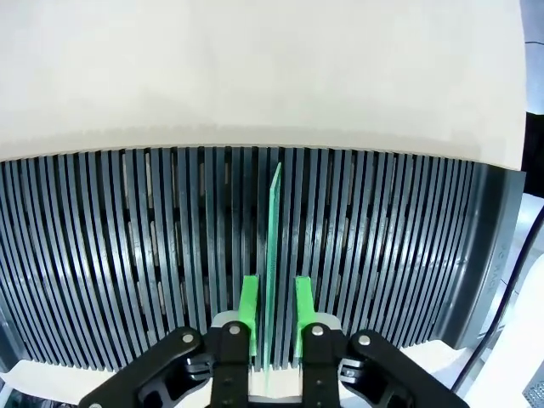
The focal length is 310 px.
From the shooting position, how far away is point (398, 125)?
20.9cm

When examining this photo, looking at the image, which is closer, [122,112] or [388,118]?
[122,112]

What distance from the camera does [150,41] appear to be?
16.3 centimetres

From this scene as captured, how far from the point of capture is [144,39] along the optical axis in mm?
162

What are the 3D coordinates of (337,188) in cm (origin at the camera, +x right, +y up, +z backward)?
(4.3, 1.6, -19.1)

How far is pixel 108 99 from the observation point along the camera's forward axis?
0.17 meters

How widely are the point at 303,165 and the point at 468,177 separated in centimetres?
14.0

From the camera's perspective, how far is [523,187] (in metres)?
0.19

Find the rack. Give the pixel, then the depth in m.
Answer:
(128, 239), 0.180 m

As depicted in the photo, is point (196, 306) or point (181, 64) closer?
point (181, 64)

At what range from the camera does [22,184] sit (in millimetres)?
156

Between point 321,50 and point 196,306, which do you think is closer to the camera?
point 321,50

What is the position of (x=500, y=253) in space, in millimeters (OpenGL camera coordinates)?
(199, -36, -210)

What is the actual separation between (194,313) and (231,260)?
0.05 metres

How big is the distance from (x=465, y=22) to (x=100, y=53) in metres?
0.29

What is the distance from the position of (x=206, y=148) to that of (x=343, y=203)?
0.09m

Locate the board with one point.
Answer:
(274, 205)

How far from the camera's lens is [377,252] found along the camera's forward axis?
0.21 m

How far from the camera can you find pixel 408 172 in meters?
0.20
